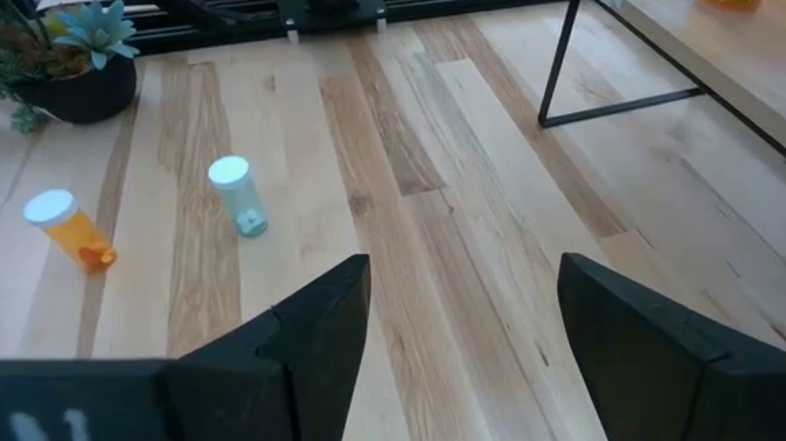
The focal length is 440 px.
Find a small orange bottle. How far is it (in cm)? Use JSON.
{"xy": [53, 213], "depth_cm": 26.8}
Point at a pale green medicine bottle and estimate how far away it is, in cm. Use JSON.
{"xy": [230, 176], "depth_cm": 29.2}
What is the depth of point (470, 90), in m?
0.469
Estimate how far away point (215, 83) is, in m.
0.466
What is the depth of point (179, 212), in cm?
35.0
